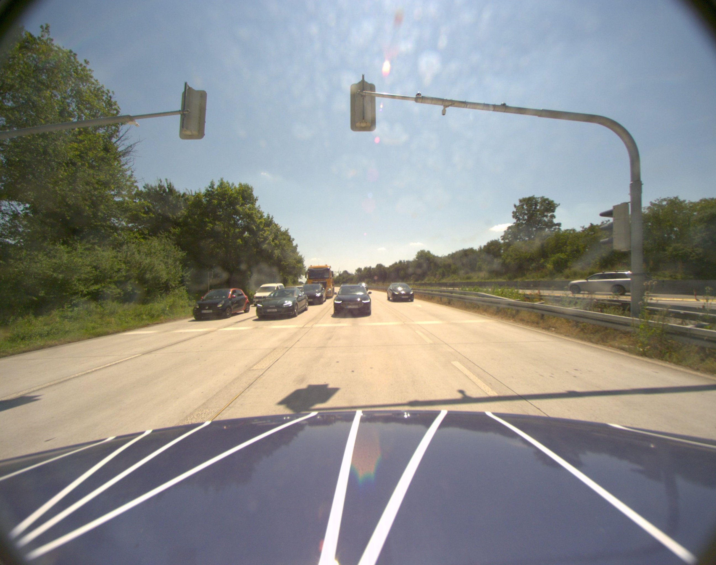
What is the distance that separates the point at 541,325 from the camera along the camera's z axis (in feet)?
27.4

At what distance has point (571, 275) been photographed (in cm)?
2688

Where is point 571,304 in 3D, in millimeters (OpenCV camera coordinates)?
(6418, 573, 7618)

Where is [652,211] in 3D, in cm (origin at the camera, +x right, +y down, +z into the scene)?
(2536, -639, 2174)

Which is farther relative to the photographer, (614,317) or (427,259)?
(427,259)

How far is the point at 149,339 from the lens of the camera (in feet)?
28.9

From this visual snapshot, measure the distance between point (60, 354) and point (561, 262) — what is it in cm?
3918

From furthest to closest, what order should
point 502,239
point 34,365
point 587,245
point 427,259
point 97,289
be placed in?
1. point 427,259
2. point 502,239
3. point 587,245
4. point 97,289
5. point 34,365

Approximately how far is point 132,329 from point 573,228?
39.9 metres

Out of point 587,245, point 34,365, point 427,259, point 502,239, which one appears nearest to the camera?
point 34,365

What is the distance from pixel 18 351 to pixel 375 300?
1949cm

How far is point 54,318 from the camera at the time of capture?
1008cm

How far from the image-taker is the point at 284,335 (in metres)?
8.35

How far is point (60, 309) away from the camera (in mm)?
10960

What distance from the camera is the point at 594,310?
6.97 m

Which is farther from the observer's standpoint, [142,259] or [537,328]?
[142,259]

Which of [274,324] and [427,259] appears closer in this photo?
[274,324]

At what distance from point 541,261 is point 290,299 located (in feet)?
112

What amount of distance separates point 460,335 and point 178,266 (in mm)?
21748

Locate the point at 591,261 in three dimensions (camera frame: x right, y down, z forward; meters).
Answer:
(24.45, -2.47, 26.52)

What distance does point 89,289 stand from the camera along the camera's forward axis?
1229cm

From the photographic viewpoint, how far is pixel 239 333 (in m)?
9.11

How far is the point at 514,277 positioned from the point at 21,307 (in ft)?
140
